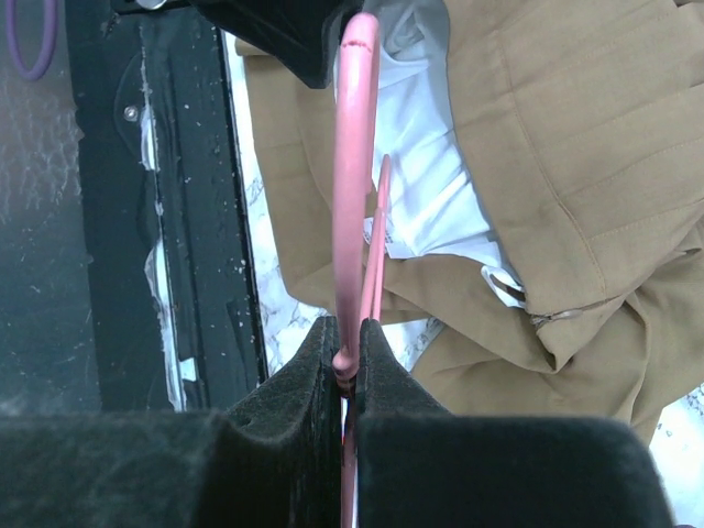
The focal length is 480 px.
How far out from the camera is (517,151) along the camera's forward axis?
293mm

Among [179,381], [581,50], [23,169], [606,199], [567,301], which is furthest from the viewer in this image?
[23,169]

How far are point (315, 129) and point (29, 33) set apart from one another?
0.28 meters

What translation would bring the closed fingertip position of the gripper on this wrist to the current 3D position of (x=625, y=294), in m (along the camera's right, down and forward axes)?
(0.141, -0.004, 0.091)

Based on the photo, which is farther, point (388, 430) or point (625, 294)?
point (625, 294)

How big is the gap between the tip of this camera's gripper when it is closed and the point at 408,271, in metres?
0.15

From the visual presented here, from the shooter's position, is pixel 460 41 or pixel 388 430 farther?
pixel 460 41

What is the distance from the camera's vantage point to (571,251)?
0.804 feet

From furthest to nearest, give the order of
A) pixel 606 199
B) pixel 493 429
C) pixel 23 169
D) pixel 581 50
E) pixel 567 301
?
pixel 23 169 → pixel 581 50 → pixel 606 199 → pixel 567 301 → pixel 493 429

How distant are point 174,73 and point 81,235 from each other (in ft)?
0.48

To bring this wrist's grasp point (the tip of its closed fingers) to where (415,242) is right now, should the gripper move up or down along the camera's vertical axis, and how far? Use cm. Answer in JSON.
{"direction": "up", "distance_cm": 3.4}

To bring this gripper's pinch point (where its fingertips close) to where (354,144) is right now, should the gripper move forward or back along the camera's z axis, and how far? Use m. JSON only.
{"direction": "back", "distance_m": 0.066}

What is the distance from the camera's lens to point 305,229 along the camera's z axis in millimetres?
351

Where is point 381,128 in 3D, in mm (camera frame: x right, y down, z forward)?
(20, -94, 331)

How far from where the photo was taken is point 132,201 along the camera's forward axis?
0.38 meters

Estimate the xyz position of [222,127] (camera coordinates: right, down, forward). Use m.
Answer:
(-0.100, -0.107, 0.376)

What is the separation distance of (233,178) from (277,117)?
0.06m

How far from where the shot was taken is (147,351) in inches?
14.13

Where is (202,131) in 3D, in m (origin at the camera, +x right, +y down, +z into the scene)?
(-0.116, -0.104, 0.378)

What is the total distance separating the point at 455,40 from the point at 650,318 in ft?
0.67

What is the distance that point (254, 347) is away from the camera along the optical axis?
35.2 cm

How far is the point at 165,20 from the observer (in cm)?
39.2

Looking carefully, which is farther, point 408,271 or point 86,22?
point 86,22

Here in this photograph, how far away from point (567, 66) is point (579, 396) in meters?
0.20

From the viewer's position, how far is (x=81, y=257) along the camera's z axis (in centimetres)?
37.5

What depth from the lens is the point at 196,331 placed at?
0.36 meters

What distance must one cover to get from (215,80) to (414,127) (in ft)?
0.56
